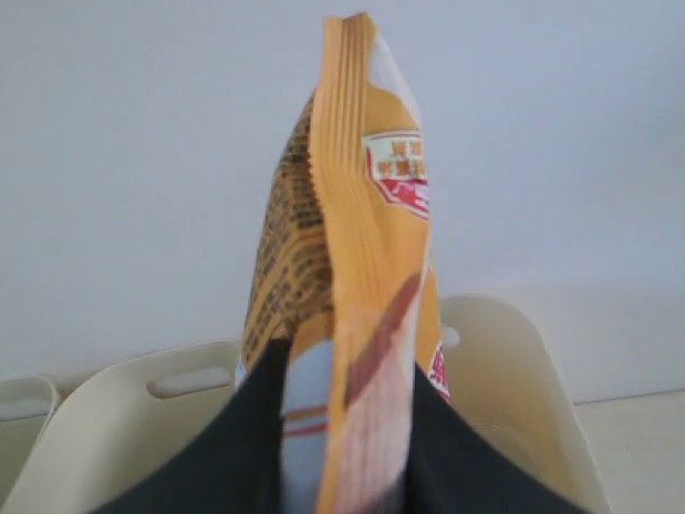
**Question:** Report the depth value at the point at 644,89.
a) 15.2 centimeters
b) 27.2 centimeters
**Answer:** b) 27.2 centimeters

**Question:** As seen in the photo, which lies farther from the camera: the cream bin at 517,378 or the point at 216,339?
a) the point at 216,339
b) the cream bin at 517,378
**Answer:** a) the point at 216,339

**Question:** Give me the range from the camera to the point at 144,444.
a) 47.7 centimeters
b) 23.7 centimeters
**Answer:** a) 47.7 centimeters

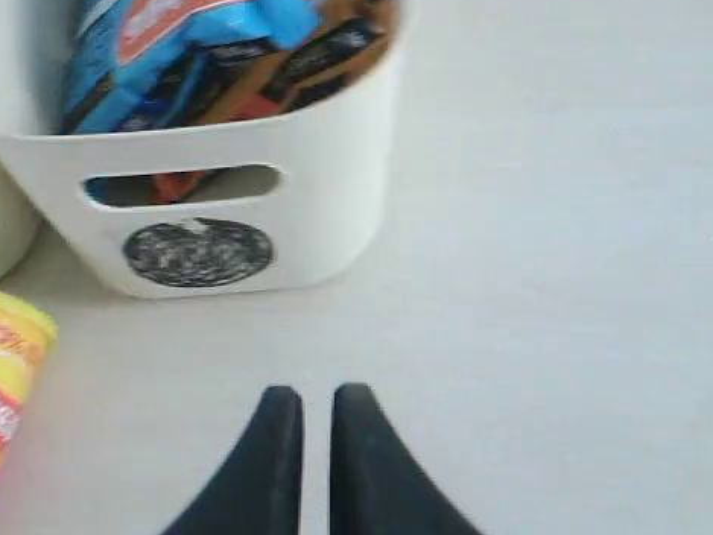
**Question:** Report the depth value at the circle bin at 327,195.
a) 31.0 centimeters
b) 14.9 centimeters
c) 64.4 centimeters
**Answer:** a) 31.0 centimeters

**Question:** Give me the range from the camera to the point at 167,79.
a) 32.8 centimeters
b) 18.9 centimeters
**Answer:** a) 32.8 centimeters

